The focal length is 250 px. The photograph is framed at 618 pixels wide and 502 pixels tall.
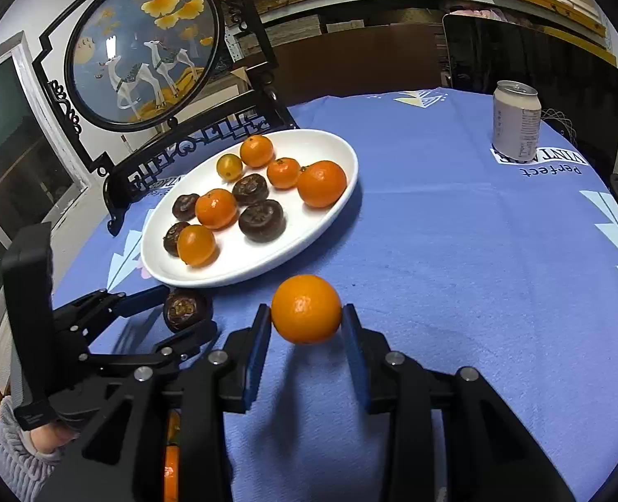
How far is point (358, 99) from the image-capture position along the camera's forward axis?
0.429 meters

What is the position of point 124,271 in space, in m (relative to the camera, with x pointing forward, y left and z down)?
(0.280, 0.253, 0.030)

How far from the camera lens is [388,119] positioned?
0.346 m

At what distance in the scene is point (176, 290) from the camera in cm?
19.7

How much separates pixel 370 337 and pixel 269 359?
0.313ft

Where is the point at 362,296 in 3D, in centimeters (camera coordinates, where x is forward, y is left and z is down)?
(17.4, -3.8, 3.2)

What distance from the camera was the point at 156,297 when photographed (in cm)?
20.1

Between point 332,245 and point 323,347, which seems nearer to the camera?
point 323,347

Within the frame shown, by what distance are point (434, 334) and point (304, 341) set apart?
0.085 meters

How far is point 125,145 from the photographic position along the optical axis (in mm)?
1056

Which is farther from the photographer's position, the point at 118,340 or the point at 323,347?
the point at 118,340

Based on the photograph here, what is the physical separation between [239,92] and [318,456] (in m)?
1.249

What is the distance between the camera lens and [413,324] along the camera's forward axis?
0.149 metres

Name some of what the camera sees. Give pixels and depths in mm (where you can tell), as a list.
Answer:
- black-framed round deer screen [141,61]: 252 mm
- white plate [263,269]: 182 mm
- pale drink can [516,119]

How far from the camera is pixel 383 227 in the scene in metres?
0.210

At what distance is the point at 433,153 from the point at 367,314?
0.216m

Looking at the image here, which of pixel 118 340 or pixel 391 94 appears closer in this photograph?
pixel 118 340

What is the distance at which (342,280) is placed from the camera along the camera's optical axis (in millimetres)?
188
